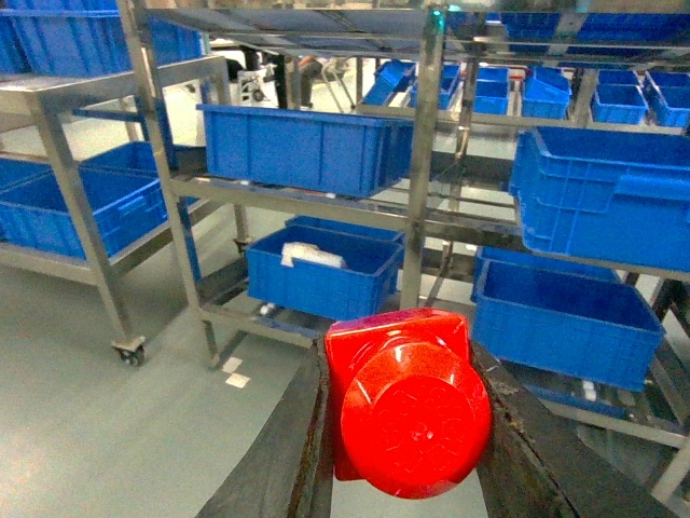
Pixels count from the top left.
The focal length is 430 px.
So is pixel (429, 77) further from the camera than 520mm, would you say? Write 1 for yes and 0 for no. 1
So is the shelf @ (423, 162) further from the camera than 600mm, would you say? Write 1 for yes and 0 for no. 1
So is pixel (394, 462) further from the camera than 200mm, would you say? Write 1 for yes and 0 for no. 0
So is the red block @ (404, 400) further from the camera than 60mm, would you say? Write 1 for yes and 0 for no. 1
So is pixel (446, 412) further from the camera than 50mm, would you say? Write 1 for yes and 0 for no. 1
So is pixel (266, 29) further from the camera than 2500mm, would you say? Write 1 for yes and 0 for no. 0
